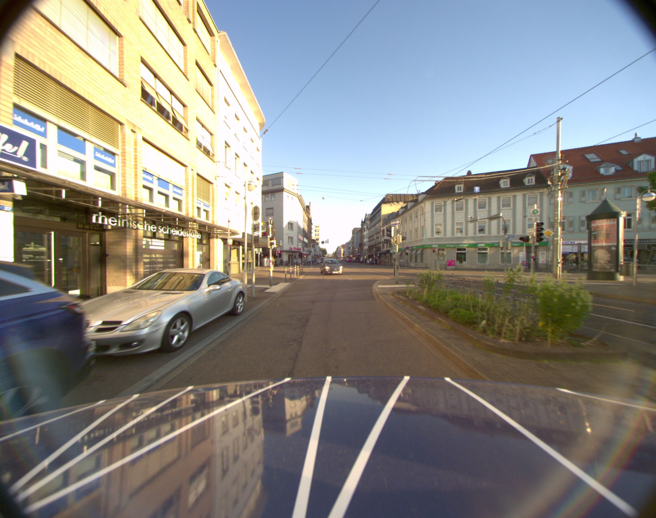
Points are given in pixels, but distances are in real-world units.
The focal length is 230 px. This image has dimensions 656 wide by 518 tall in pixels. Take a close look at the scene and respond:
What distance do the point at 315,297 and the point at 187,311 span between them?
603 centimetres

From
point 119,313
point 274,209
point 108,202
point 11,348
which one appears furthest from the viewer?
point 274,209

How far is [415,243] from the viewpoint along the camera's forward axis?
42.5 meters

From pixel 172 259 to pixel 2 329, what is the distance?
36.5ft

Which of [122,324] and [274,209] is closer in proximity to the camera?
[122,324]

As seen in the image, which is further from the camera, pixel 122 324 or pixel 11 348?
pixel 122 324

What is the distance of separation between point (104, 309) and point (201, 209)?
11.5m

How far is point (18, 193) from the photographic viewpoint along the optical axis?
464 centimetres

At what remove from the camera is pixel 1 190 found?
4512mm

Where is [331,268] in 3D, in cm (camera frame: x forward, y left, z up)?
(2106, -21, -66)

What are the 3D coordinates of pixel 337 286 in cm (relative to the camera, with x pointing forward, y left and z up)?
(1305, -48, -139)

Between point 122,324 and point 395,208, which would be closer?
point 122,324

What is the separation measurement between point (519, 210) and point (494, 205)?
3.09 meters

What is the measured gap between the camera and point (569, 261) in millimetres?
30784

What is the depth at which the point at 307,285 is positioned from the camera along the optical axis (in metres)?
14.2

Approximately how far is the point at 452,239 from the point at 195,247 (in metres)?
35.2

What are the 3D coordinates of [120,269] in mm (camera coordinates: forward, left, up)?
(8364, 7598, -275)

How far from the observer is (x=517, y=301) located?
15.1ft

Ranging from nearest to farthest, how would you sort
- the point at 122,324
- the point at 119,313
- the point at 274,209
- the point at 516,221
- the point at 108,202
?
the point at 122,324 < the point at 119,313 < the point at 108,202 < the point at 516,221 < the point at 274,209

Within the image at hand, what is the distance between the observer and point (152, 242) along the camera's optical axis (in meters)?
11.7

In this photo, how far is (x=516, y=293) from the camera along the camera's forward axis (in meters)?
4.73

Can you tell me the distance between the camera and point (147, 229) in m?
9.38

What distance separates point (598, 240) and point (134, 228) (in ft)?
85.0
